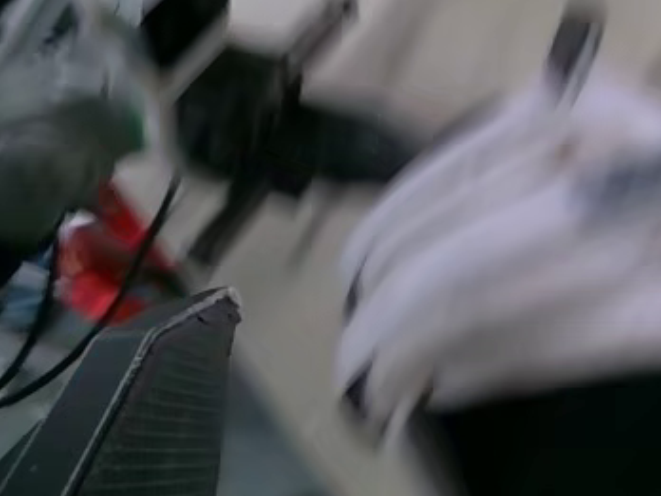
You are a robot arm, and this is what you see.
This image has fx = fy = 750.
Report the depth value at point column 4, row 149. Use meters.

0.309 meters

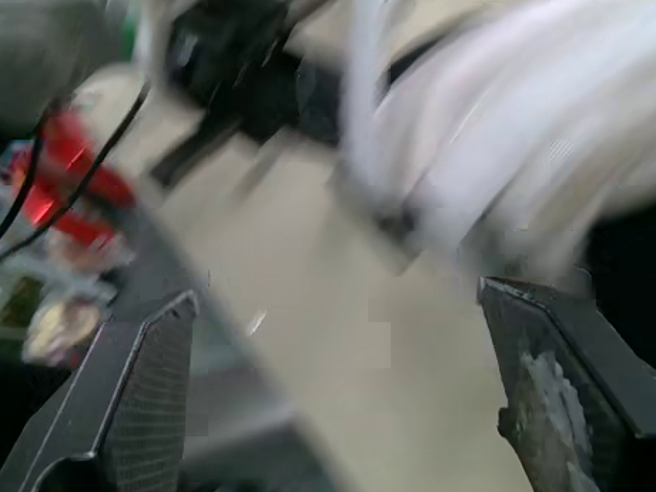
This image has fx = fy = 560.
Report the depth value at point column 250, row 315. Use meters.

0.225 meters

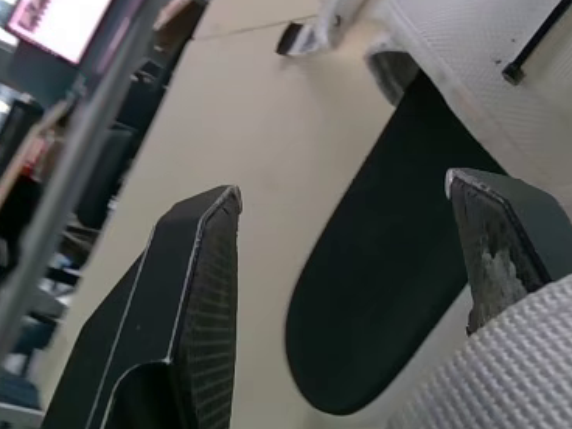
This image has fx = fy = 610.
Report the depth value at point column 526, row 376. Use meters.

0.060 meters

